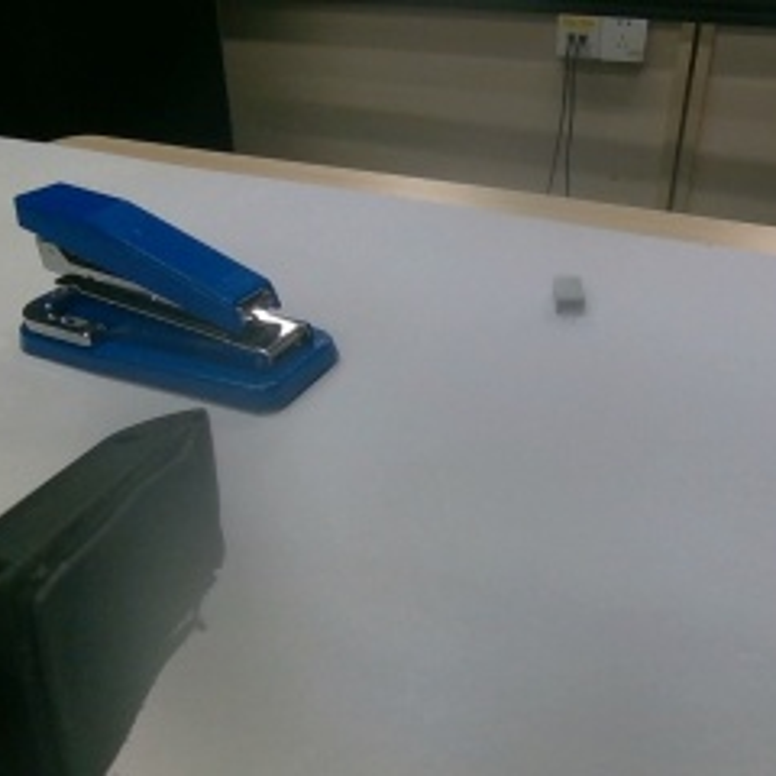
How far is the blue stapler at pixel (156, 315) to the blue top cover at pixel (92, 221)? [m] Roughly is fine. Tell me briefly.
They're about 0.04 m apart.
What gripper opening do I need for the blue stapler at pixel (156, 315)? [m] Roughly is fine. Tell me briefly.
Something like 0.06 m.
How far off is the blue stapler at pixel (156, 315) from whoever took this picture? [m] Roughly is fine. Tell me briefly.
Close to 0.27 m.
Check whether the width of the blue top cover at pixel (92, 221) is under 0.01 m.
no
